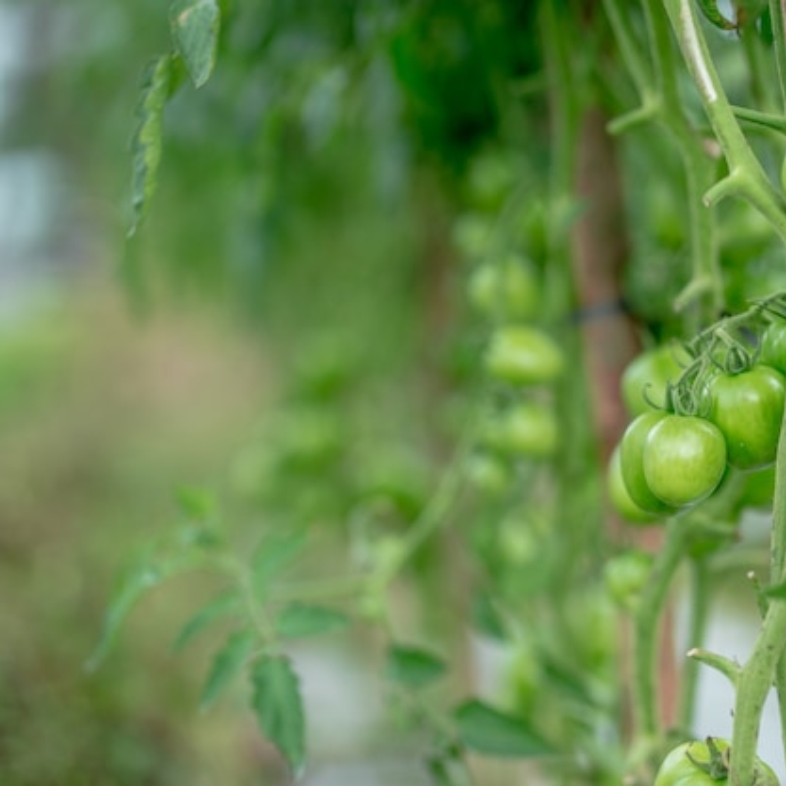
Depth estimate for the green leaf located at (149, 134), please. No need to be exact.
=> Approximately 917 mm.
